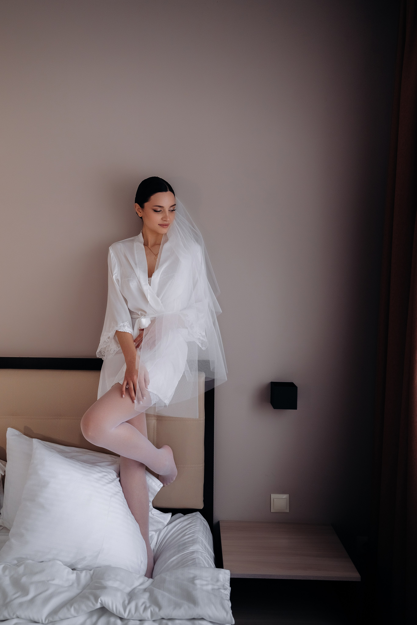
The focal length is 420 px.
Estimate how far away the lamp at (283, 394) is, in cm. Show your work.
Edges: (283, 381), (283, 409)
Real size ≈ 12.3 cm
Apparent size = 409 − 381 = 28 px
Distance = focal length × real size / apparent size = 420 × 12.3 / 28 = 184.5 cm
